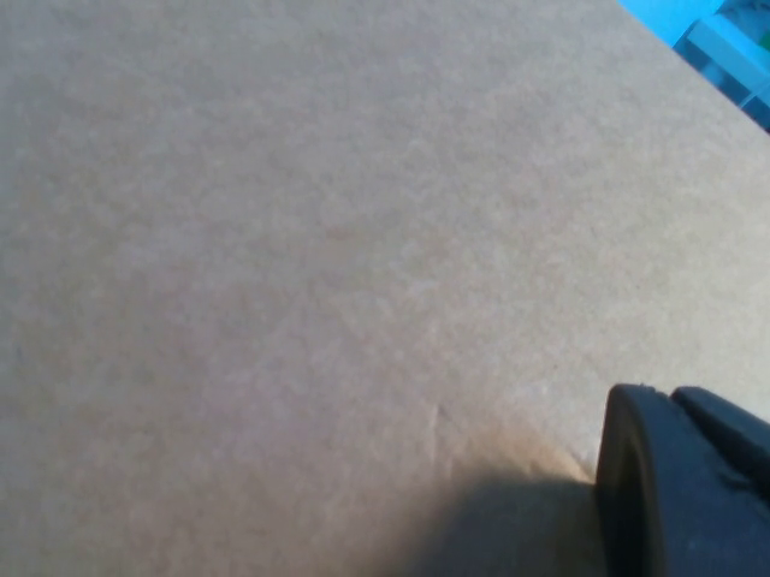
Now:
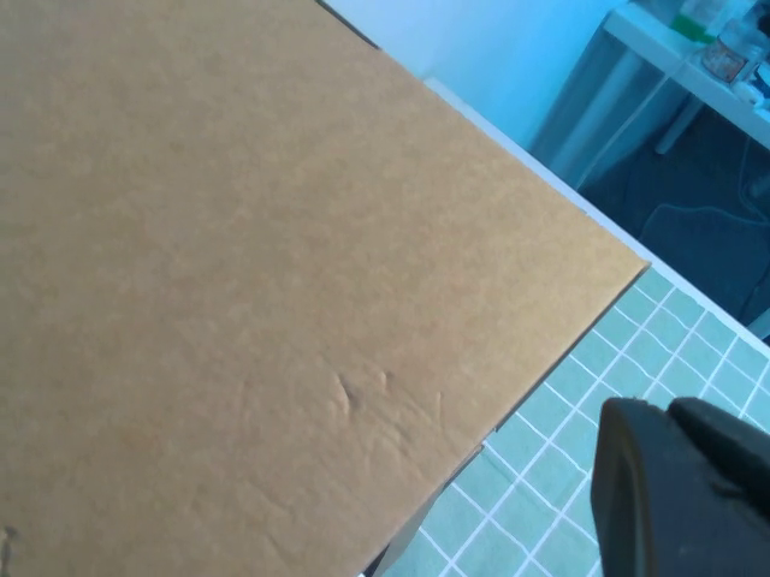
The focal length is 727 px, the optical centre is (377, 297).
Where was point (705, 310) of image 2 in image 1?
out of view
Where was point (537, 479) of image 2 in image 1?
hidden
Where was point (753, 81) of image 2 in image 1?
out of view
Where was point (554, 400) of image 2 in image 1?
hidden
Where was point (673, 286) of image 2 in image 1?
out of view
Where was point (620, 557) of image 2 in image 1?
on the gripper
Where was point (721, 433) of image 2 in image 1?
on the gripper
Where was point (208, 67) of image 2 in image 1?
out of view
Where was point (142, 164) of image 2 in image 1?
out of view
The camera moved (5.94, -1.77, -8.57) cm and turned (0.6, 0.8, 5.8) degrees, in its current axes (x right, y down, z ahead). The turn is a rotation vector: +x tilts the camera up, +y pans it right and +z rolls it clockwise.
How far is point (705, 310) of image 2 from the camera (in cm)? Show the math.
Match in image 1: out of view, so can't triangulate
Depth by eye ≈ 72.0 cm
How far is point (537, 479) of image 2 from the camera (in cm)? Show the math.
Match in image 1: hidden, so can't triangulate
Depth by eye ≈ 54.1 cm
